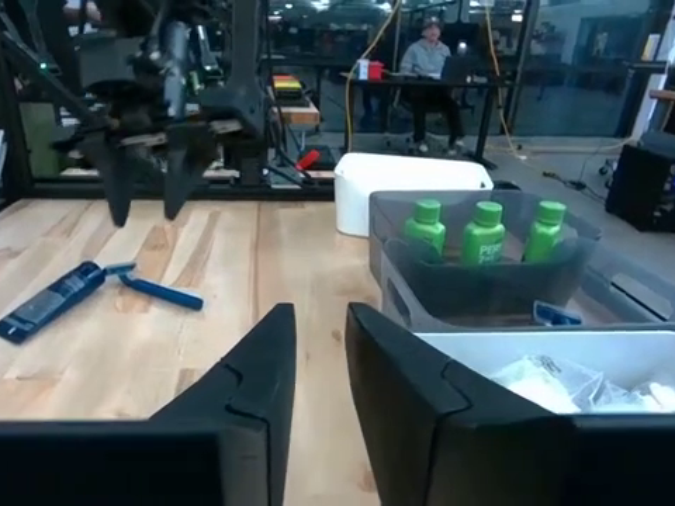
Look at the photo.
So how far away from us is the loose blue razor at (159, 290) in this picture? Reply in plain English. Somewhere near 451 millimeters.
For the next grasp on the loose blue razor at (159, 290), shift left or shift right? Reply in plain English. Left, I think.
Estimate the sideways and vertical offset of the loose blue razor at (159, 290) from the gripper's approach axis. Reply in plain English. You'd move 136 millimeters to the left and 139 millimeters down.
